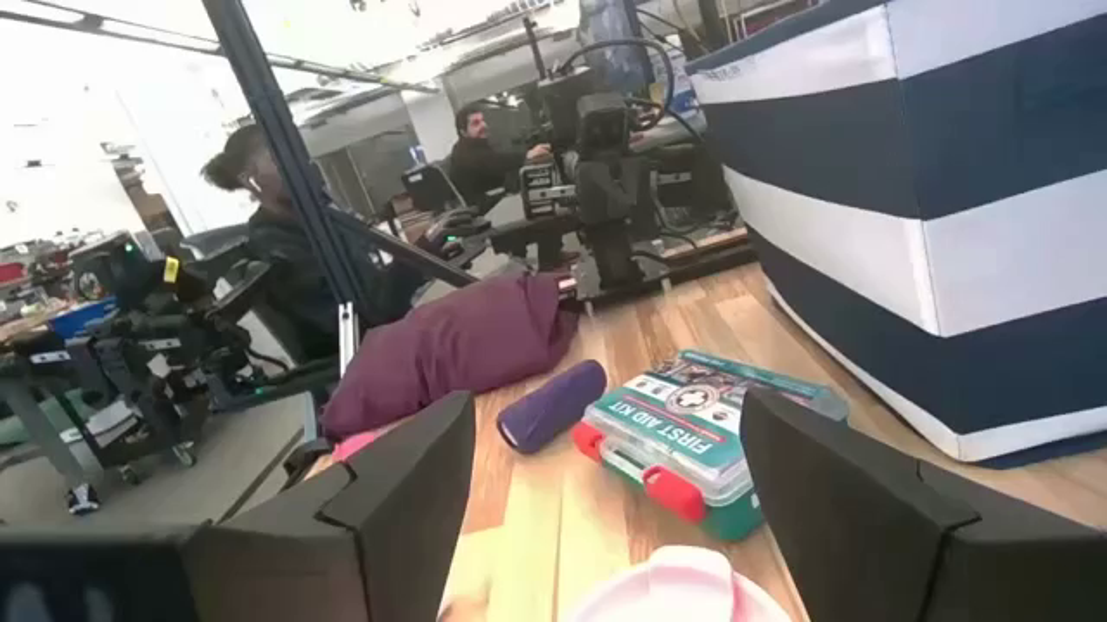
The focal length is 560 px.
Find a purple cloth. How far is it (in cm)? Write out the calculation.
Location: (486, 337)
Edge pixels: (337, 385), (560, 311)
Span in the image = √((560 − 337)² + (385 − 311)²) = 235 px
Actual span ≈ 27.6 cm
Depth = focal length × actual span ÷ span in the image = 560 × 27.6 ÷ 235 = 65.8 cm
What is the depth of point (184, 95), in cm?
348.8
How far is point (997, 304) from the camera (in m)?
0.271
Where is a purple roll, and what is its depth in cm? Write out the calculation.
Location: (547, 412)
Edge pixels: (505, 440), (604, 376)
Span in the image = √((604 − 505)² + (440 − 376)²) = 118 px
Actual span ≈ 10.8 cm
Depth = focal length × actual span ÷ span in the image = 560 × 10.8 ÷ 118 = 51.3 cm
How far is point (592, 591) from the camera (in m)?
0.289
